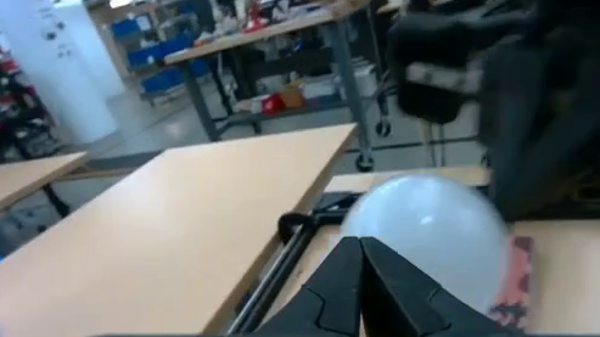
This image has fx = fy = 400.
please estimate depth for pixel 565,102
It's 16.8 centimeters away.

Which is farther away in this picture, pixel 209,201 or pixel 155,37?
Farther: pixel 155,37

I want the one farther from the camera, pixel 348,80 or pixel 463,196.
The more distant is pixel 348,80.

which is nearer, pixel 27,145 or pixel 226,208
pixel 226,208

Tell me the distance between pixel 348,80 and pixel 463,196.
About 243.9 centimeters apart.

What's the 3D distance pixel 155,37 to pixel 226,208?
roughly 547.1 centimeters

